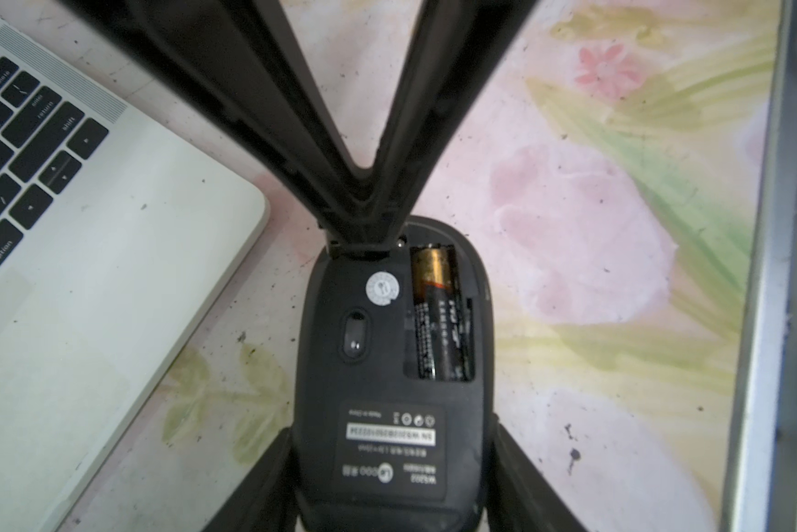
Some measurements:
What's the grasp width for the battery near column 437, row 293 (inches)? 0.5 in
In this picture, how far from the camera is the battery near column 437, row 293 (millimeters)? 95 mm
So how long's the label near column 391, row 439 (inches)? 1.1 in
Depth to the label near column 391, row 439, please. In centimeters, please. 7.9 cm
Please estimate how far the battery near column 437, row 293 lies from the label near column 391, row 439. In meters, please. 0.040 m
